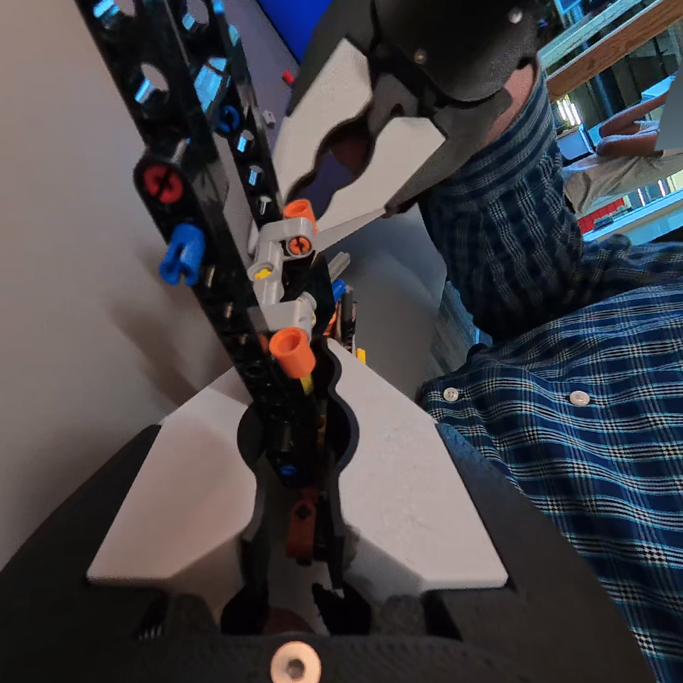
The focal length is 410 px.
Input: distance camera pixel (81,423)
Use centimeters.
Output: About 11.6 cm from the camera.
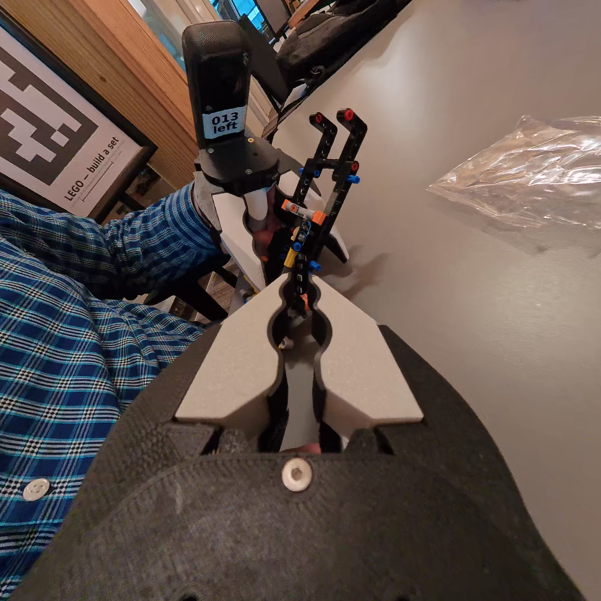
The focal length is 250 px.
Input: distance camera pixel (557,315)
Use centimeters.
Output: About 12.3 cm from the camera.
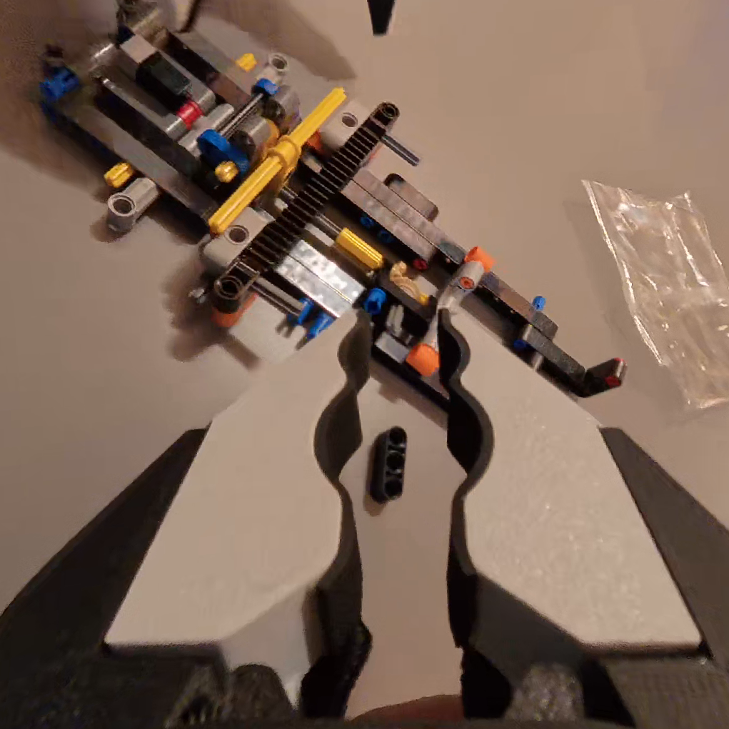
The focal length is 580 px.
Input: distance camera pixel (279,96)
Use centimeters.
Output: About 18.8 cm from the camera.
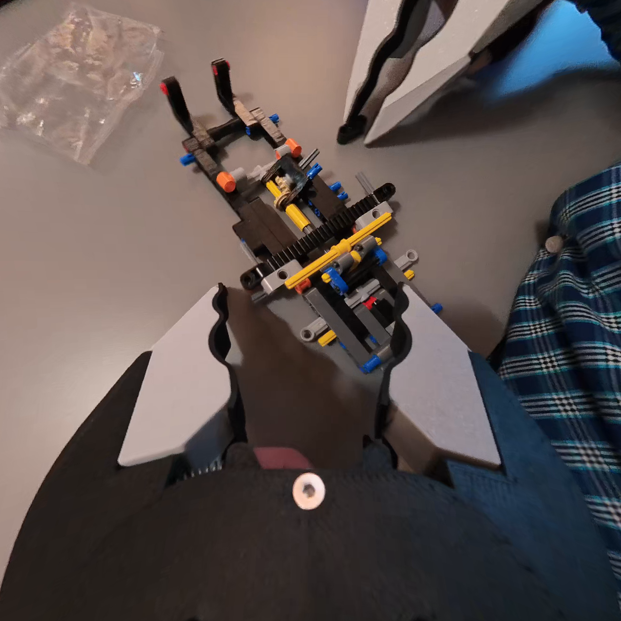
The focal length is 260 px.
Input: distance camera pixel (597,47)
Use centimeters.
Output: About 22.0 cm from the camera.
